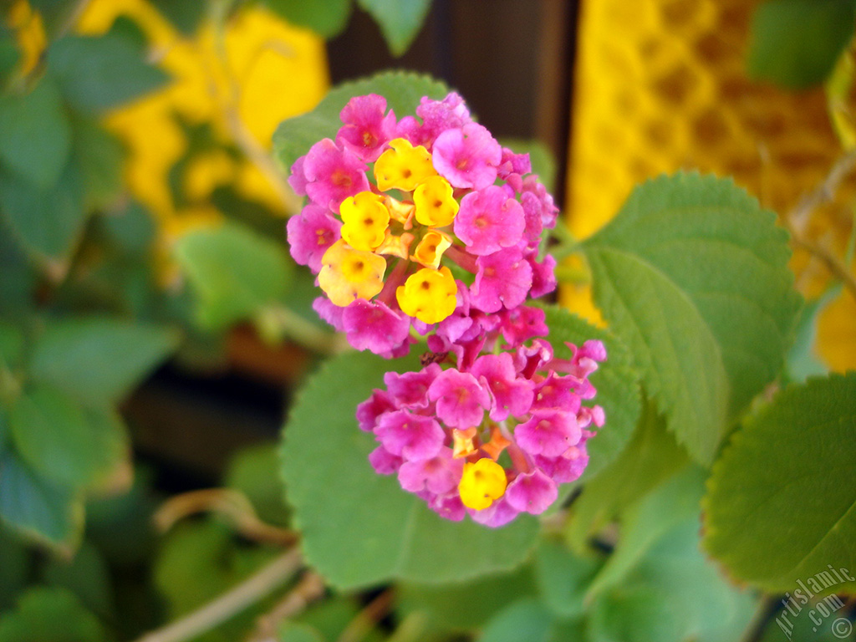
(1) Estimate depth: the large green leaf at pixel (697, 299). Reply in plain English.
Solution: Depth: 10.9 cm.
(2) I want to know how far the yellow floret at pixel (350, 274) is from the camera. Reply in plain English.
Solution: Close to 8.7 cm.
(3) Say the depth of the point at (14, 440). Reply in plain English.
Solution: The depth is 15.8 cm.
(4) Camera-to-point at (323, 471) range? Reply in plain English.
Solution: About 11.3 cm.
(5) How far is the point at (472, 486) from where the picture was taken? Reply in plain English.
Solution: Maybe 8.8 cm.
(6) What's the distance from my viewpoint to the point at (707, 271)? Reply in plain English.
Solution: It's about 10.8 cm away.
(7) How far are the yellow floret at pixel (350, 274) and the point at (323, 471) from each other? Reply in plain English.
Solution: Just about 3.7 cm.
